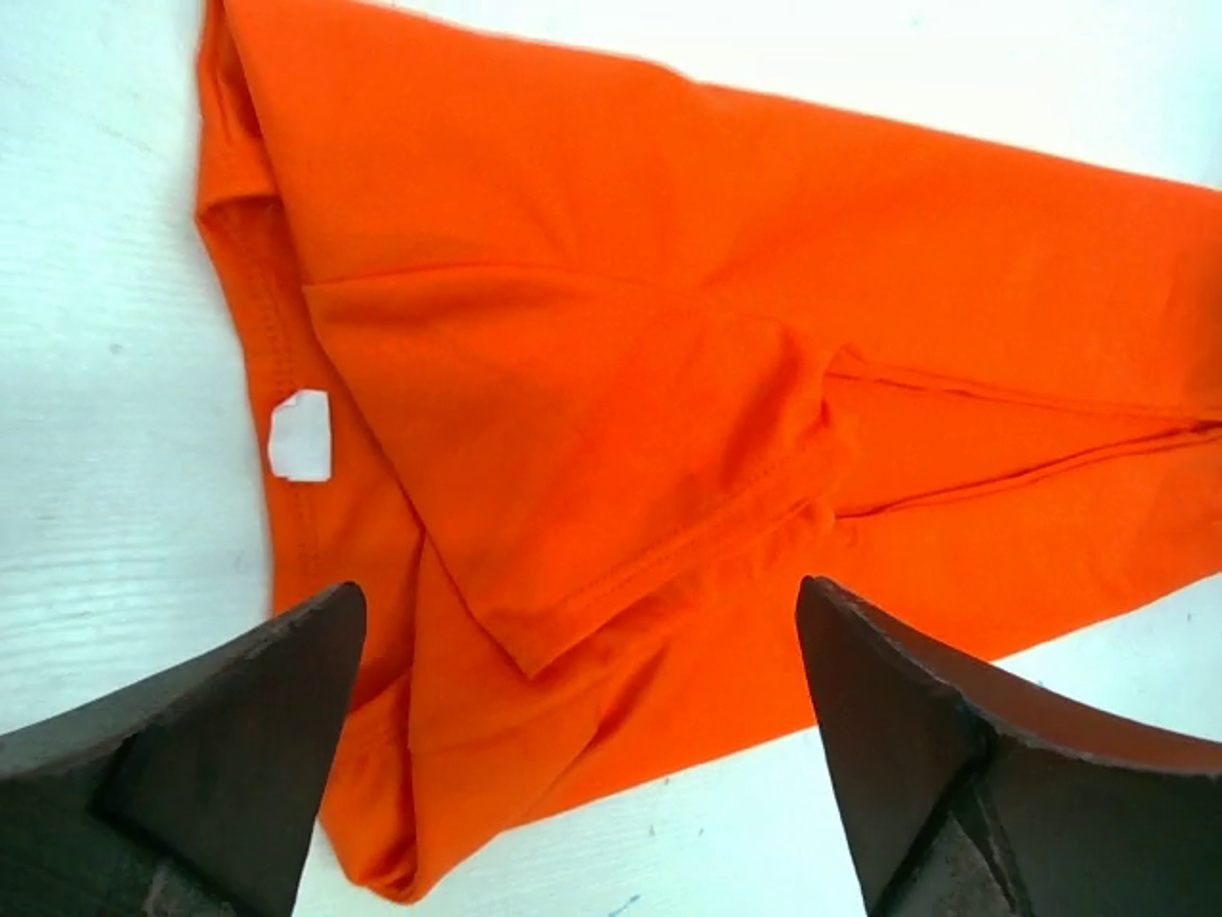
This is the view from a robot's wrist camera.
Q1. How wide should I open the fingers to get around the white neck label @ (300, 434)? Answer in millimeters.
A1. 17

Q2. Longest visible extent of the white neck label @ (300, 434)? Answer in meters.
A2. 0.026

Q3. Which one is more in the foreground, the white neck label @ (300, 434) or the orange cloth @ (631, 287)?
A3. white neck label

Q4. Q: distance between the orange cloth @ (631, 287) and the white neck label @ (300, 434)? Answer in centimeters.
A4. 11.6

